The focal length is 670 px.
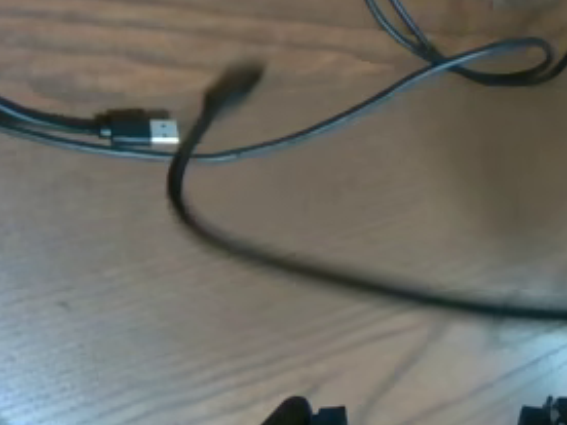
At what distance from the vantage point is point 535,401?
0.539 m

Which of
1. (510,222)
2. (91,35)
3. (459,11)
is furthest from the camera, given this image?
(510,222)

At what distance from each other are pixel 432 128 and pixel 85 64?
0.224 metres

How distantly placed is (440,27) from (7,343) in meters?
0.314

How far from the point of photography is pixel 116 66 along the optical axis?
0.335 metres

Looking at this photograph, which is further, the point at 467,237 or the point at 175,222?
the point at 467,237

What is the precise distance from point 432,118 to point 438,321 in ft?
0.472

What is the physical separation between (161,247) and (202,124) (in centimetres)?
6.6

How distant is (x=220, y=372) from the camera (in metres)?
0.378

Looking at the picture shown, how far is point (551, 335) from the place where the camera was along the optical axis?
54.5cm

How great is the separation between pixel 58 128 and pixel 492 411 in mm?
374

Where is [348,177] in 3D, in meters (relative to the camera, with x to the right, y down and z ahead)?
(0.041, -0.022, 0.413)

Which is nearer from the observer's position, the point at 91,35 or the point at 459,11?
the point at 91,35

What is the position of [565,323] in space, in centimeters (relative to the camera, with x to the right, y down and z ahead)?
(24.7, 9.9, 55.5)

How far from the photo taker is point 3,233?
12.50 inches

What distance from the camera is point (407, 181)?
439 millimetres

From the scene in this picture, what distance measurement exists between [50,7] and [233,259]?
0.489 feet

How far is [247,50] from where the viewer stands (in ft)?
1.215

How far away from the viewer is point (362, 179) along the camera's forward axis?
419 millimetres

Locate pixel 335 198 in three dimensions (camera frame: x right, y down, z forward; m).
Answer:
(0.033, -0.009, 0.409)

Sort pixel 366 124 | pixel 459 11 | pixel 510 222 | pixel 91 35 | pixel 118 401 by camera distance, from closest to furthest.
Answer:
1. pixel 91 35
2. pixel 118 401
3. pixel 366 124
4. pixel 459 11
5. pixel 510 222

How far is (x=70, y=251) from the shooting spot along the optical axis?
1.090 feet

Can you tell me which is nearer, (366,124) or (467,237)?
(366,124)
